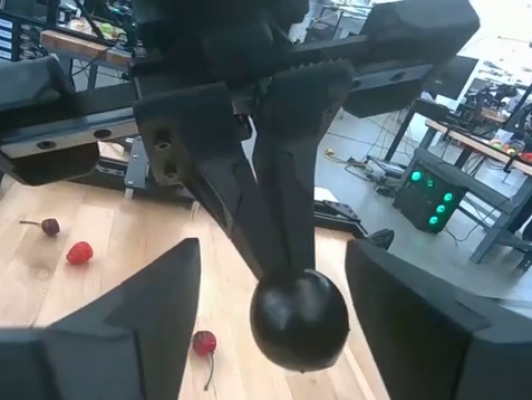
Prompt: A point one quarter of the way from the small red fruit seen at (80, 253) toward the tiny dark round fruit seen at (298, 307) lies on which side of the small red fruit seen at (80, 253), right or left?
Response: right

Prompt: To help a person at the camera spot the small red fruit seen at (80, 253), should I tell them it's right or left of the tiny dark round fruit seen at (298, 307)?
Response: left

